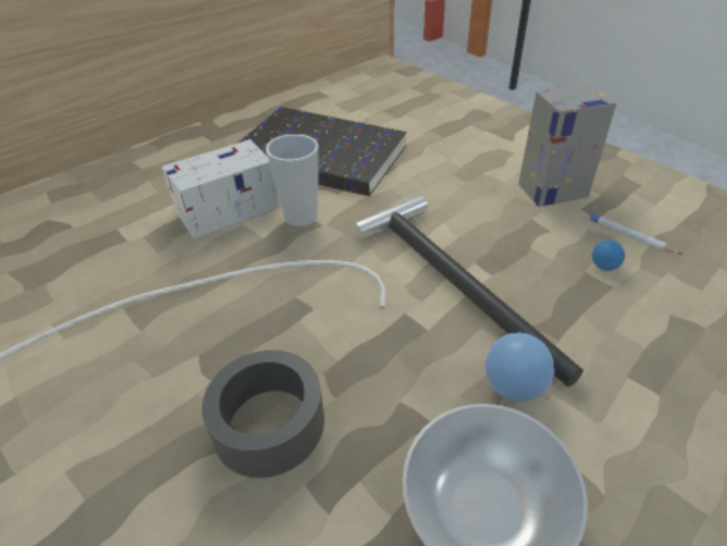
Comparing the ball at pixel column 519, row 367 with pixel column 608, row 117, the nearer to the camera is the ball at pixel column 519, row 367.
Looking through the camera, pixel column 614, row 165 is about 86 cm away.
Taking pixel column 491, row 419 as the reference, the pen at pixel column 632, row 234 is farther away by 22 cm.
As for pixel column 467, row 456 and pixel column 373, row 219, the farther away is pixel column 373, row 219.
